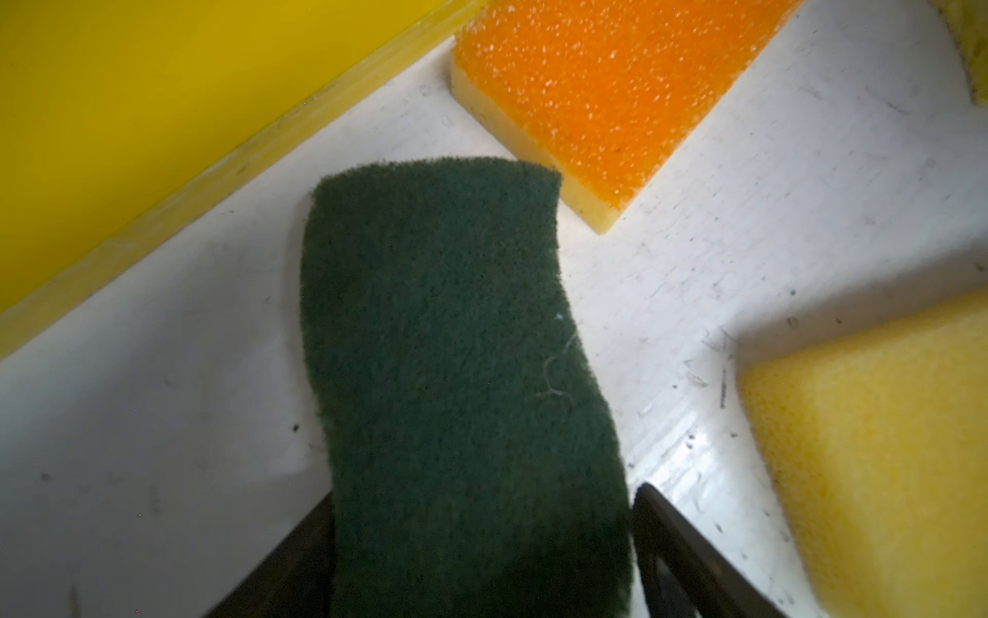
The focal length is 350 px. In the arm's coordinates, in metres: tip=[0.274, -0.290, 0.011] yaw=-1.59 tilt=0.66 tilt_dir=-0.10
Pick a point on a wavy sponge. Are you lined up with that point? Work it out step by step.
Wavy sponge: pixel (460, 374)
Going straight down, the gripper lands at: (491, 492)
Gap right in the image ≈ -0.009 m
Gap up in the image ≈ 0.031 m
Image right, in the arm's axes = (cos(yaw), sin(yaw)) = (cos(-1.59), sin(-1.59)) = (-0.019, -1.000)
Image up, in the arm's axes = (-sin(yaw), cos(yaw)) = (1.000, -0.019)
Move = gap right * image right + gap up * image up = -0.009 * (-0.019, -1.000) + 0.031 * (1.000, -0.019) = (0.031, 0.008) m
New position = tip + move = (0.274, -0.290) + (0.031, 0.008) = (0.305, -0.282) m
Distance to move = sqrt(0.031^2 + 0.008^2) = 0.032 m
Lined up (within 0.02 m)? 0.032 >= 0.02, so no
